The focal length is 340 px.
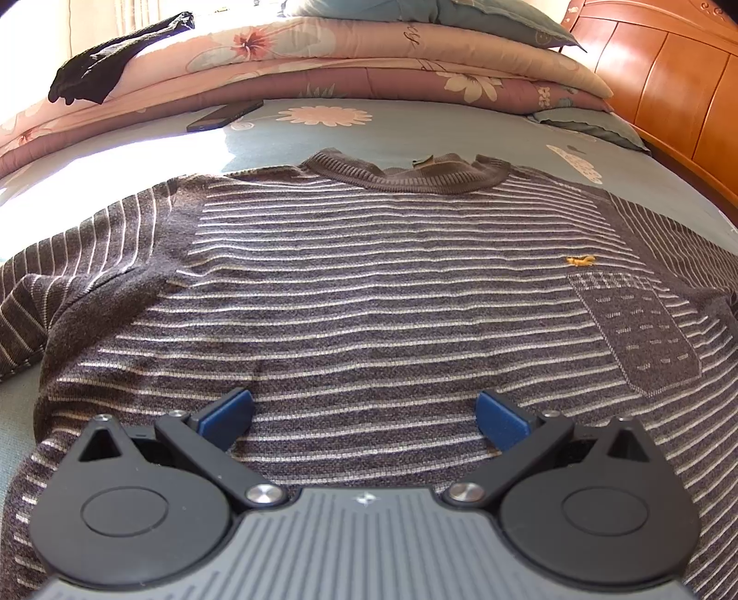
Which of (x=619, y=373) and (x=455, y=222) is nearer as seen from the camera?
(x=619, y=373)

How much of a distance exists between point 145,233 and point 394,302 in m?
0.191

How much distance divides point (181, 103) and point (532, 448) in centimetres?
81.2

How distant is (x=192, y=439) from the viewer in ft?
0.254

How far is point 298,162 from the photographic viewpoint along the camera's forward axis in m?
0.321

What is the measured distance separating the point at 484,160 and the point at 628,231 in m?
0.174

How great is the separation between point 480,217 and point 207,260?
0.202 meters

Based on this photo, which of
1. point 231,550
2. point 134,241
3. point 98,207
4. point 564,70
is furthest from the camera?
point 564,70

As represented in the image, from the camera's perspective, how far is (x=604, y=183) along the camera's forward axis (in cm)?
37.8

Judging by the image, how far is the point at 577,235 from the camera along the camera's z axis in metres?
0.244

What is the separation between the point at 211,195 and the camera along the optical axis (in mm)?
255

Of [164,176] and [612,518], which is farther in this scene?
[164,176]

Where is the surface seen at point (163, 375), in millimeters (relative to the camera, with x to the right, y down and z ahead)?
(-97, 31, 143)

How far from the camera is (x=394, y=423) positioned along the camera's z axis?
138 millimetres

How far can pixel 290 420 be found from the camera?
0.448 ft

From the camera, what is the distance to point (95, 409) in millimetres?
120

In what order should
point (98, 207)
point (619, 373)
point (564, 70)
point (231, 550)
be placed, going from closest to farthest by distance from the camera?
point (231, 550) < point (619, 373) < point (98, 207) < point (564, 70)

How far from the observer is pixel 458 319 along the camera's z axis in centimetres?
18.0

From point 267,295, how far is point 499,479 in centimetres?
15.5

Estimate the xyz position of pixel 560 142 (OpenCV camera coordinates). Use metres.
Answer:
(0.366, -0.317, 0.513)

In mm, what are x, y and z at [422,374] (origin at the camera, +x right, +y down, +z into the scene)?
(26, 29, 156)

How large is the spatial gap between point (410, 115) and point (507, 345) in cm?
50.0

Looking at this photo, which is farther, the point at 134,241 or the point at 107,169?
the point at 107,169
